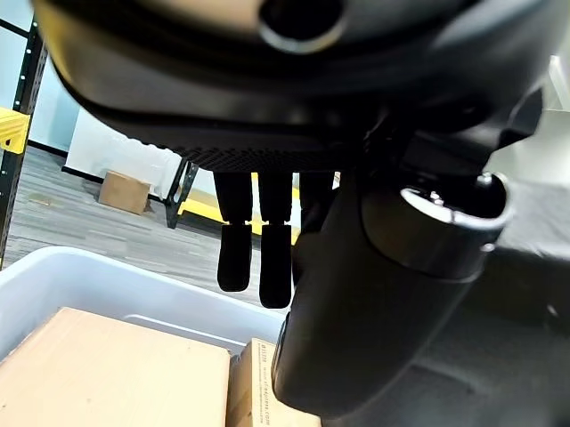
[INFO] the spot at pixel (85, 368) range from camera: 359 millimetres.
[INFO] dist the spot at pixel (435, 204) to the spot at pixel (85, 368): 467 millimetres.
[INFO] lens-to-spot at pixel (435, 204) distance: 62 millimetres.
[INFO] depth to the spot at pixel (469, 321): 105 millimetres.
